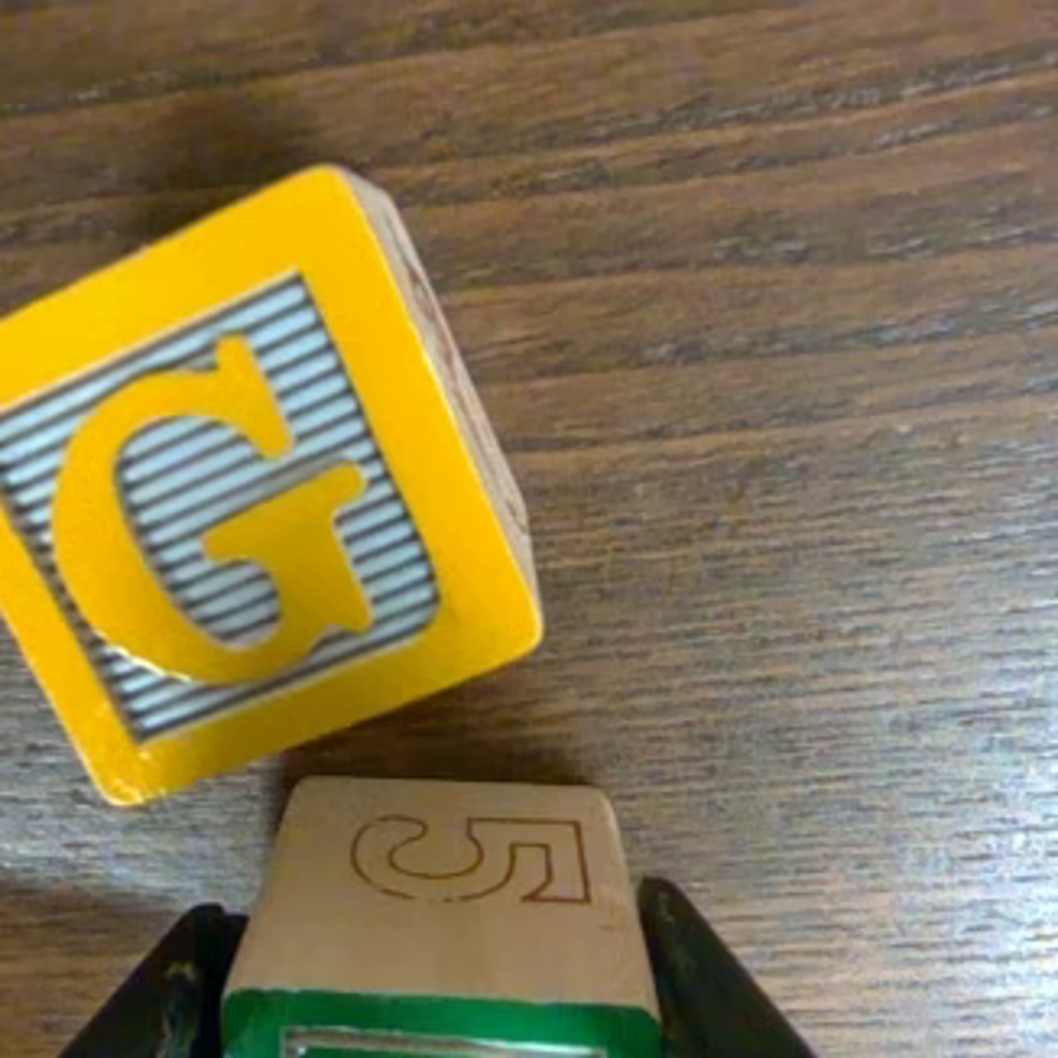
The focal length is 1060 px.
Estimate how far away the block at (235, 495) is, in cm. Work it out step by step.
True size ≈ 2.9 cm
Edges: (120, 265), (348, 721)
Size in the image = √((348 − 120)² + (721 − 265)²) = 510 px
Distance = focal length × true size / size in the image = 1060 × 2.9 / 510 = 6.0 cm
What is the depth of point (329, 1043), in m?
0.07
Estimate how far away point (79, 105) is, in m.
0.09
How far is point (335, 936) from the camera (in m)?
0.08
